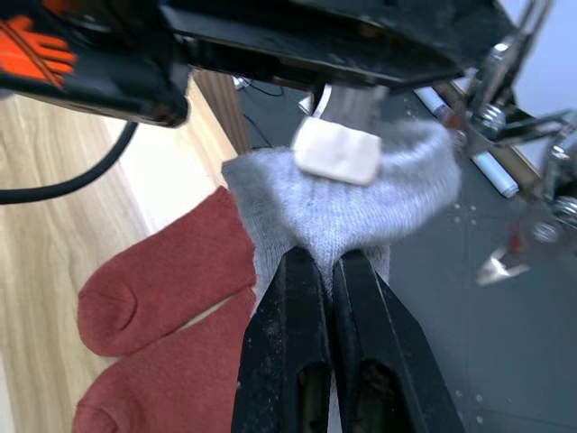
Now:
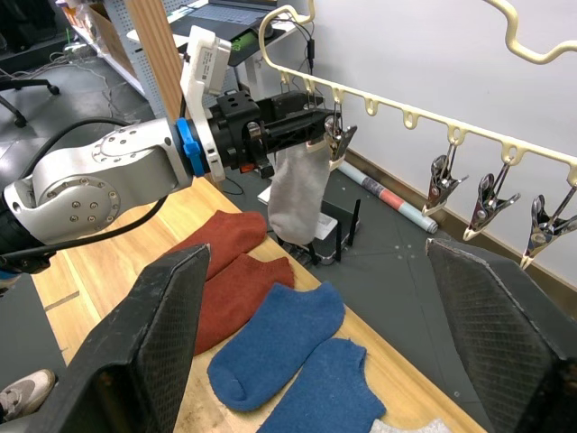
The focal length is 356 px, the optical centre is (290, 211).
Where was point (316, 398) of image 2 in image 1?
out of view
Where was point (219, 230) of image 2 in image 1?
[218, 228]
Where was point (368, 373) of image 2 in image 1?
out of view
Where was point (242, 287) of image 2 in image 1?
[233, 364]
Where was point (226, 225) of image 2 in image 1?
[230, 219]
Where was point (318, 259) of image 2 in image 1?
hidden
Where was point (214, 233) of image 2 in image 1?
[208, 232]
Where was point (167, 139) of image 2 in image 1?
out of view
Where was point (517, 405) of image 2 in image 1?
on the gripper
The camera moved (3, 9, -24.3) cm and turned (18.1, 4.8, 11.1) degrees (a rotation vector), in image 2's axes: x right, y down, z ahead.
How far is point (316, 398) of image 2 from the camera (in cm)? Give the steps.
Same point in image 1: out of view, so can't triangulate
Depth by eye ≈ 34.4 cm
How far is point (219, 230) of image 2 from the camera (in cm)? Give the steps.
Same point in image 1: (218, 228)
Lens distortion: small
With the camera's turn undone = (218, 228) rotated by (-18.1, -4.8, -11.1) degrees = (196, 366)
Disparity in y = 366 − 230 = 136 px
Pixels from centre = 366 − 211 = 155 px
Depth = (focal length × move down − pixels from centre × move ahead) / disparity = (356 × 9 − 155 × (-24.3)) / 136 = (3204 − (-3766.5)) / 136 = 6970.5 / 136 = 51.3 cm
